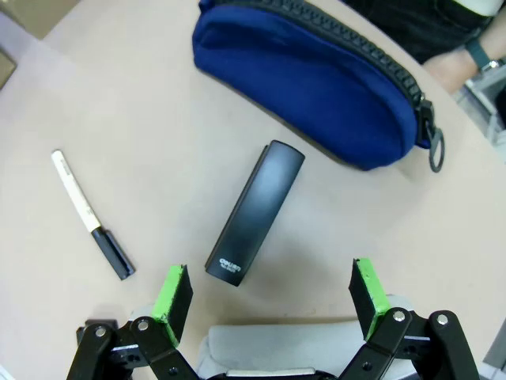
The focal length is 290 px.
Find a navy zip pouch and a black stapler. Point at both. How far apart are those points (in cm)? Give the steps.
Navy zip pouch: pixel (308, 78), depth: about 21.8 cm
Black stapler: pixel (258, 212), depth: about 20.6 cm
Gap in the image plane: about 11.4 cm
Depth gap = 21.8 - 20.6 = 1.2 cm
Distance = sqrt(gap in the image plane^2 + depth gap^2) = sqrt(11.4^2 + 1.2^2) = 11.5 cm
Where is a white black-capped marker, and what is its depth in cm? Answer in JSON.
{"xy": [91, 214], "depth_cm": 22.6}
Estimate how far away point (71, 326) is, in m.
0.217
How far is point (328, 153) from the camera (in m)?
0.261
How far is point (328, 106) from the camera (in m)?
0.222
